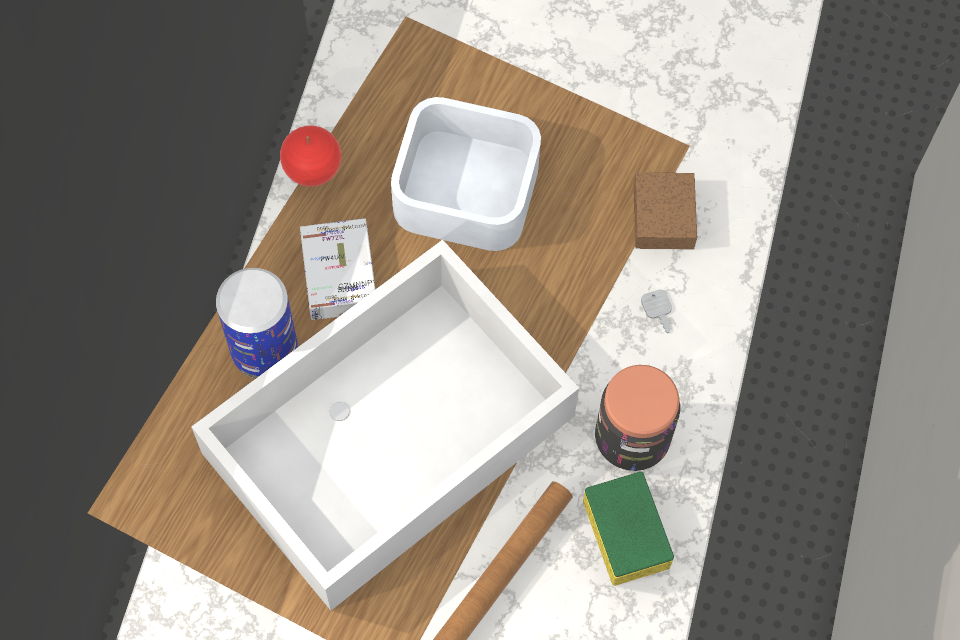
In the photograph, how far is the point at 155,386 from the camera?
255.6 centimetres

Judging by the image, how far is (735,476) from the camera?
2.691 meters

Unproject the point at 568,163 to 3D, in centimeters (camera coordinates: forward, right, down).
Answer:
(185.3, 9.1, -16.1)

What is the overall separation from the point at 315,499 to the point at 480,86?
0.481 meters

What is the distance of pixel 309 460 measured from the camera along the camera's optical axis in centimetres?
171.8

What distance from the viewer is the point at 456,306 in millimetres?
1784

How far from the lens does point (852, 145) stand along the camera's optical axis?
2919 millimetres

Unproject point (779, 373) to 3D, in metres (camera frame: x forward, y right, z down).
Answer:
(2.758, 0.460, 0.082)

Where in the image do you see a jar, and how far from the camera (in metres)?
(637, 417), 1.632 metres

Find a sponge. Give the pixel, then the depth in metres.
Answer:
(628, 528), 1.660 metres

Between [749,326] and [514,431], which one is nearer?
[514,431]

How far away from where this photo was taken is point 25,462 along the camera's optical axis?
206.9 cm

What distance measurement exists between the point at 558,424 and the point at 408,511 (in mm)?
186

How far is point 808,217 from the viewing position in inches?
112.83

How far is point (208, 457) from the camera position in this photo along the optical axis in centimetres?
169.7

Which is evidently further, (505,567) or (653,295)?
(653,295)

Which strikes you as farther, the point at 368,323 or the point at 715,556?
the point at 715,556

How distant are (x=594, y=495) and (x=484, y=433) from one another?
13.0 cm

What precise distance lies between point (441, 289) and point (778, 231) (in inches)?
46.72
